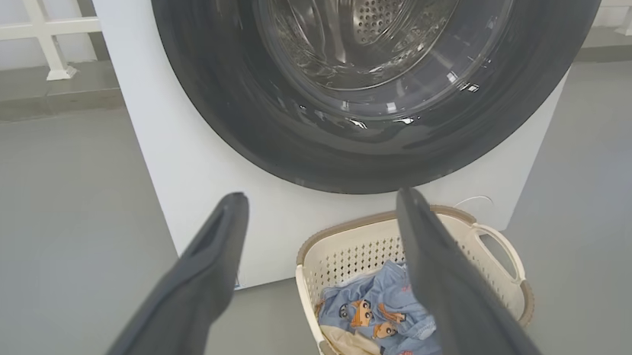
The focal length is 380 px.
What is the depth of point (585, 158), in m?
0.943
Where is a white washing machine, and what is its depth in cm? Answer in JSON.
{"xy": [348, 9], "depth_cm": 44.9}
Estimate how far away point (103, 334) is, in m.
0.541
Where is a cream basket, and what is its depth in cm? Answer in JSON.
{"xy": [348, 251], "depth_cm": 58.1}
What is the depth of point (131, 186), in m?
0.819
